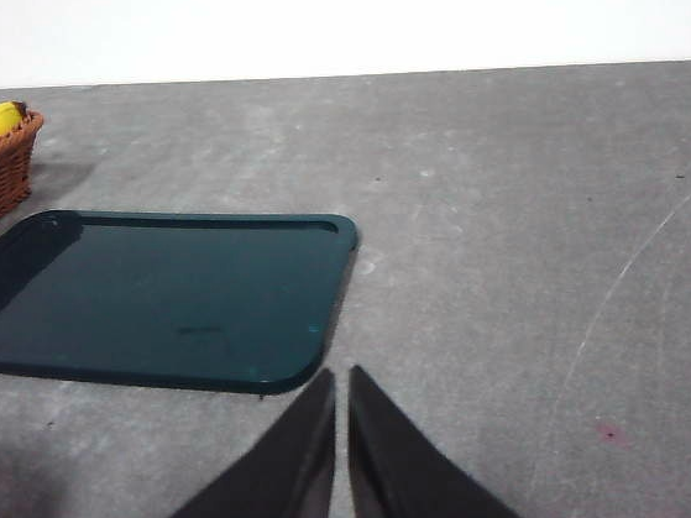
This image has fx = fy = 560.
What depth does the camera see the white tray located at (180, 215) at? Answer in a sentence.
I don't see the white tray anywhere in the frame.

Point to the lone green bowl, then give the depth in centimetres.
This image doesn't seem to have a lone green bowl in it.

How do the surface at (268, 475) and the tray located at (145, 297) compare, which is closer to the camera? Tell me briefly.
The surface at (268, 475), it seems.

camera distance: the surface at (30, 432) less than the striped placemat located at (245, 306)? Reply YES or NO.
I can't spot any striped placemat.

